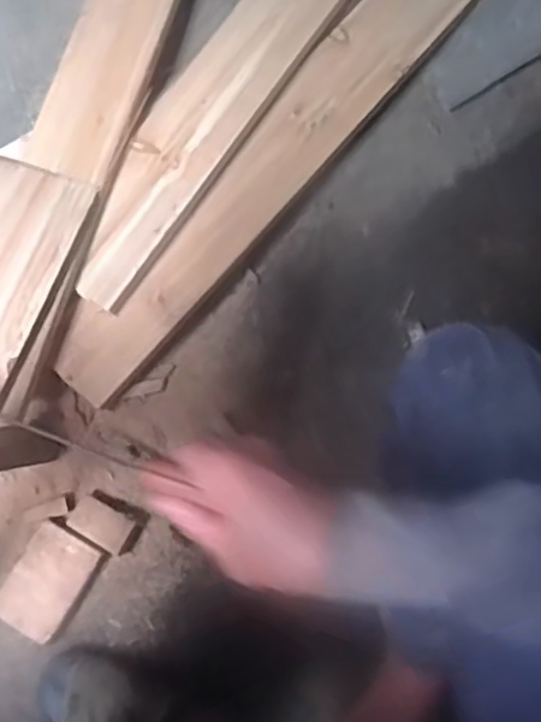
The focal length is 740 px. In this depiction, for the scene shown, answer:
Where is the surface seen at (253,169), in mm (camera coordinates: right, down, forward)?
(-23, -256, 968)

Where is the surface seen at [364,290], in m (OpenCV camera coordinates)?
(0.128, -0.097, 1.003)

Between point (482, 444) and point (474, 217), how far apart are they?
572 millimetres

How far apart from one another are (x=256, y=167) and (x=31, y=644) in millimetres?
656

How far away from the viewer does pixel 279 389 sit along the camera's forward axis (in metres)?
0.962

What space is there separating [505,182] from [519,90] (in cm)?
13.8

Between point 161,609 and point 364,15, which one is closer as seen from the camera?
point 161,609

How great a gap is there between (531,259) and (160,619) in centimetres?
66.6

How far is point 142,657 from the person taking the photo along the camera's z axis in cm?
89.5

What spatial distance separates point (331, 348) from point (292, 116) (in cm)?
31.8

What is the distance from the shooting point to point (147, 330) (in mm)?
921

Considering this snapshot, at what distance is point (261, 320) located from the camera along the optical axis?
38.58 inches

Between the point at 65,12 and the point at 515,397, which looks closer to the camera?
the point at 515,397

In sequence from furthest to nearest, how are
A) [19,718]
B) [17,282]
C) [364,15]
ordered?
[364,15], [19,718], [17,282]

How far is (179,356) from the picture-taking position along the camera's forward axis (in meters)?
0.967

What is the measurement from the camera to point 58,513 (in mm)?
903

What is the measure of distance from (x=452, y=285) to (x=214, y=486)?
0.673m

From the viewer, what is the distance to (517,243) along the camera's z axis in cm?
99.8

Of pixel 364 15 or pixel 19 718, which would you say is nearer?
pixel 19 718

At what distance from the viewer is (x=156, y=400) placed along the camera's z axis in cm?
95.2

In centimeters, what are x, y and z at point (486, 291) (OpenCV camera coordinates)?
(29.3, -9.5, 101.2)

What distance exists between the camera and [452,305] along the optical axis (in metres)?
1.006

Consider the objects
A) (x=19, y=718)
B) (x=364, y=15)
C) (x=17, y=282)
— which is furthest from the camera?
(x=364, y=15)
